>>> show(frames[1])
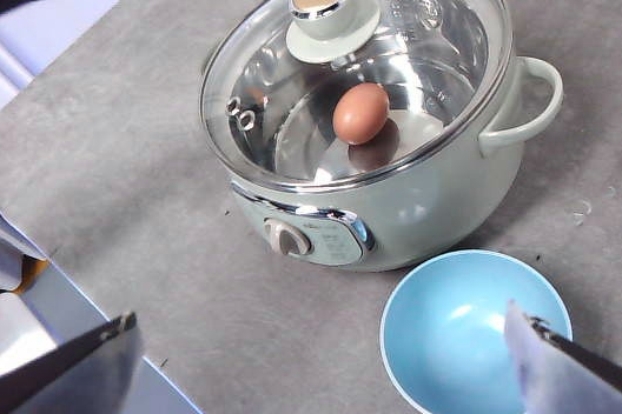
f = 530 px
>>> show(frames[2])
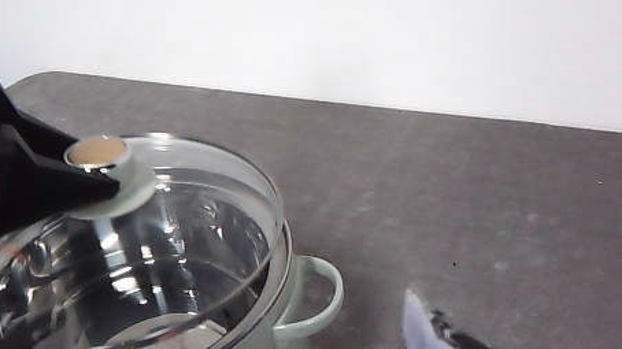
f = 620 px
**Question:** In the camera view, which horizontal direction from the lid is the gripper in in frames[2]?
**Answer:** right

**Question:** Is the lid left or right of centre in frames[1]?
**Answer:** right

